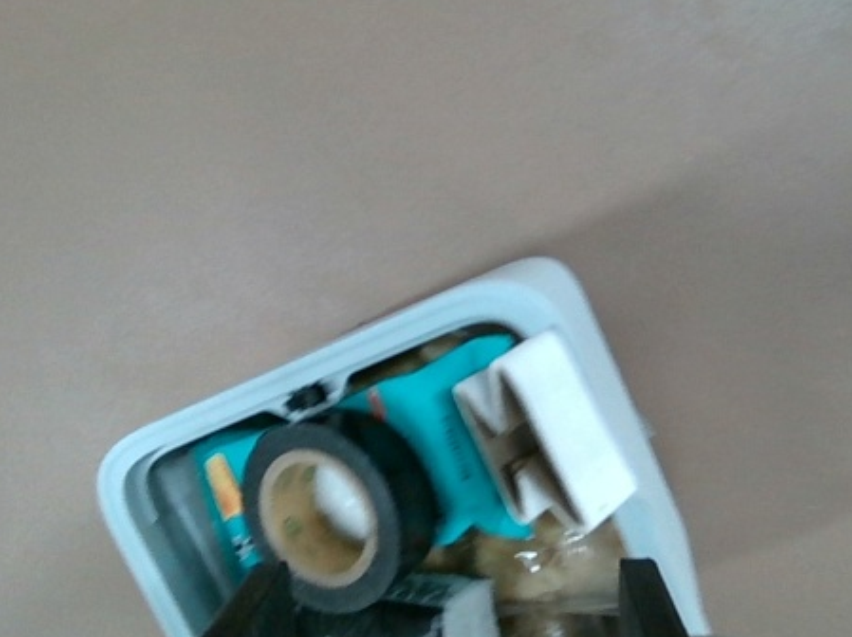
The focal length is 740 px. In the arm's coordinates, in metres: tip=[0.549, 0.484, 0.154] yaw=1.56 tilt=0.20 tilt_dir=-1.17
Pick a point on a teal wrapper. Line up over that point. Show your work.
Teal wrapper: at (452, 452)
Spot straight below the gripper: (494, 496)
Offset right in the picture ≈ -0.011 m
Offset up in the picture ≈ 0.013 m
Picture right, in the arm's axes = (cos(yaw), sin(yaw)) = (cos(1.56), sin(1.56)) = (0.011, 1.000)
Picture up, in the arm's axes = (-sin(yaw), cos(yaw)) = (-1.000, 0.011)
Move = offset right * picture right + offset up * picture up = -0.011 * (0.011, 1.000) + 0.013 * (-1.000, 0.011) = (-0.013, -0.011) m
New position = tip + move = (0.549, 0.484) + (-0.013, -0.011) = (0.536, 0.473) m
Length of the move = sqrt((-0.013)^2 + (-0.011)^2) = 0.017 m
Lined up before the move (within 0.02 m)? 0.017 < 0.02, so yes
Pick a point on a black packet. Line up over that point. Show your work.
Black packet: at (446, 622)
Spot straight below the gripper: (494, 496)
Offset right in the picture ≈ -0.014 m
Offset up in the picture ≈ -0.039 m
Picture right, in the arm's axes = (cos(yaw), sin(yaw)) = (cos(1.56), sin(1.56)) = (0.011, 1.000)
Picture up, in the arm's axes = (-sin(yaw), cos(yaw)) = (-1.000, 0.011)
Move = offset right * picture right + offset up * picture up = -0.014 * (0.011, 1.000) + (-0.039) * (-1.000, 0.011) = (0.039, -0.014) m
New position = tip + move = (0.549, 0.484) + (0.039, -0.014) = (0.588, 0.470) m
Length of the move = sqrt(0.039^2 + (-0.014)^2) = 0.041 m
Lined up before the move (within 0.02 m)? 0.041 >= 0.02, so no
